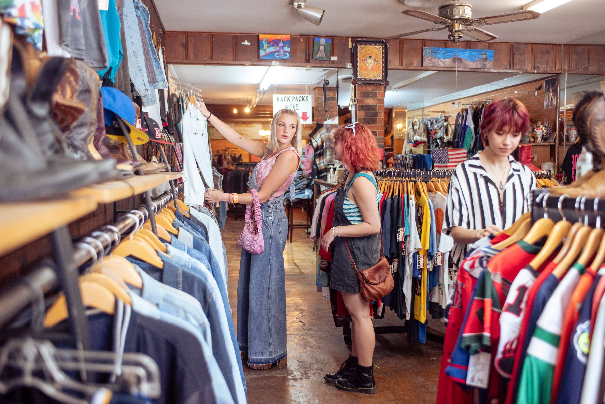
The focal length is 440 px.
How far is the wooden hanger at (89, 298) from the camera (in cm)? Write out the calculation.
Edge pixels: (46, 313), (115, 298)
Physical span ~ 13.2 cm
Apparent span = sqrt((115 - 46)**2 + (313 - 298)**2) = 71 px
Depth = focal length * physical span / apparent span = 440 * 13.2 / 71 = 81.8 cm
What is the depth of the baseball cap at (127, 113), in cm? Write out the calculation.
Edge pixels: (108, 86), (135, 145)
Physical span ~ 20.8 cm
Apparent span = sqrt((135 - 108)**2 + (145 - 86)**2) = 65 px
Depth = focal length * physical span / apparent span = 440 * 20.8 / 65 = 140.8 cm
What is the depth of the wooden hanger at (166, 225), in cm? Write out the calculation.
Edge pixels: (155, 216), (178, 232)
Physical span ~ 11.1 cm
Apparent span = sqrt((178 - 155)**2 + (232 - 216)**2) = 28 px
Depth = focal length * physical span / apparent span = 440 * 11.1 / 28 = 174.4 cm
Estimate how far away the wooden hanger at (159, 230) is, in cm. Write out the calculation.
Edge pixels: (144, 223), (171, 239)
Physical span ~ 11.3 cm
Apparent span = sqrt((171 - 144)**2 + (239 - 223)**2) = 31 px
Depth = focal length * physical span / apparent span = 440 * 11.3 / 31 = 160.4 cm
